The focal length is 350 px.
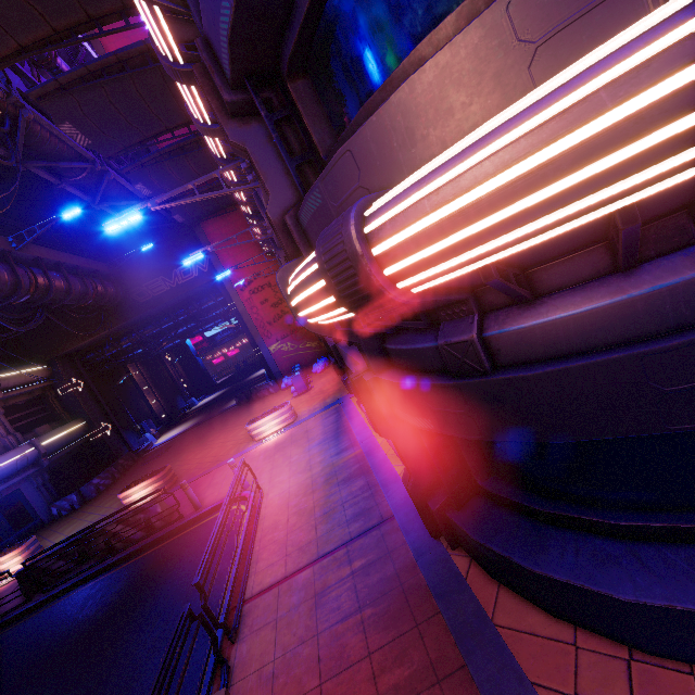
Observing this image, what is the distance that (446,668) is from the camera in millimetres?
3902

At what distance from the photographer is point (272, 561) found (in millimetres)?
7141

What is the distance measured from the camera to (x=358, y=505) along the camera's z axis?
754 centimetres

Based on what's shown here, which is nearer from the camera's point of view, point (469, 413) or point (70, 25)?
point (469, 413)

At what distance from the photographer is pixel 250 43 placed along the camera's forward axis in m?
3.66

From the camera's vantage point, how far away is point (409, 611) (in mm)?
4727

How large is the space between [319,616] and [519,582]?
10.1 feet

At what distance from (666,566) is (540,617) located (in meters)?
1.50

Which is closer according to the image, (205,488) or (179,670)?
(179,670)

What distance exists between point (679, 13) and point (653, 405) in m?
2.19

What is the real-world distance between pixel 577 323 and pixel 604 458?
1.75 metres

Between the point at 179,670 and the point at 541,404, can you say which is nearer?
the point at 541,404

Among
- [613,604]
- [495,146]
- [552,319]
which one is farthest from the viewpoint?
[613,604]

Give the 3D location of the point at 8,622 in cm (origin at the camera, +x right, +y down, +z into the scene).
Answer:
(-1038, 842, 1063)

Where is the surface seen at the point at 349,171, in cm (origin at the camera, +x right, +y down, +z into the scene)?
(1, -156, 307)

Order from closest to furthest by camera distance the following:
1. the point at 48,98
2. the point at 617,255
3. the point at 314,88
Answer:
the point at 617,255
the point at 314,88
the point at 48,98

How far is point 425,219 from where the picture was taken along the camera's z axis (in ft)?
6.86

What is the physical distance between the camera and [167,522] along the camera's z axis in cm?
1170

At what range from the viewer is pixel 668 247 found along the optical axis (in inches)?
92.5

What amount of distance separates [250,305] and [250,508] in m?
16.7

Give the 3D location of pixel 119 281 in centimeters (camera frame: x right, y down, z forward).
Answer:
(-1618, -467, 2472)

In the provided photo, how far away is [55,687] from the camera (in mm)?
6977

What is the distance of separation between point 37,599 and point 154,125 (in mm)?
16342
